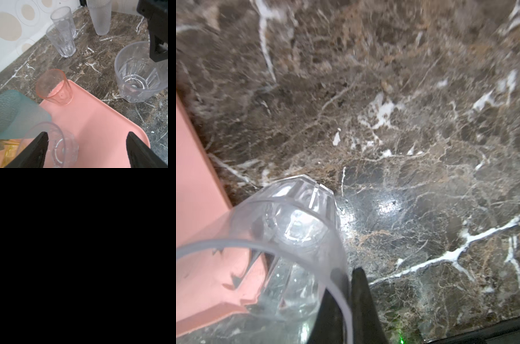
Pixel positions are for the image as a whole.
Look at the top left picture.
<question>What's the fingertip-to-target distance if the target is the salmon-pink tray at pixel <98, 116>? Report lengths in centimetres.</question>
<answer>14</answer>
